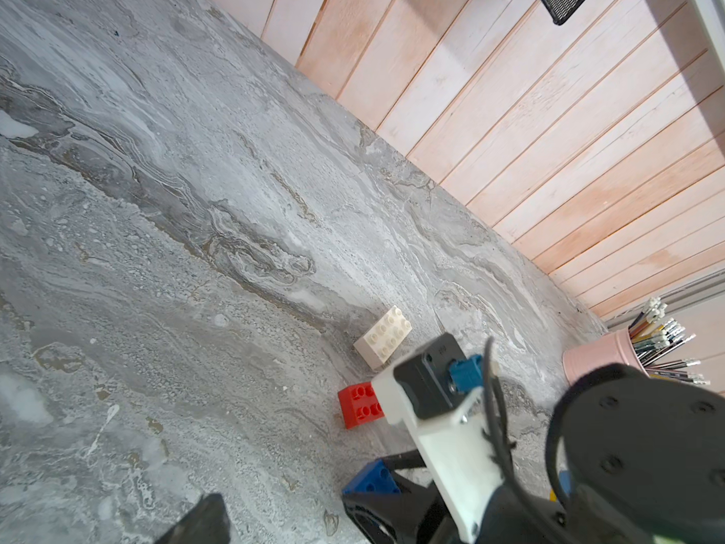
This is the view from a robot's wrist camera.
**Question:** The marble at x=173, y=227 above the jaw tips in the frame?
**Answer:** yes

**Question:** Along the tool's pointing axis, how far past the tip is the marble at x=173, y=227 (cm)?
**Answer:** 20.9

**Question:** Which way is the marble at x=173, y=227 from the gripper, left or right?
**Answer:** left

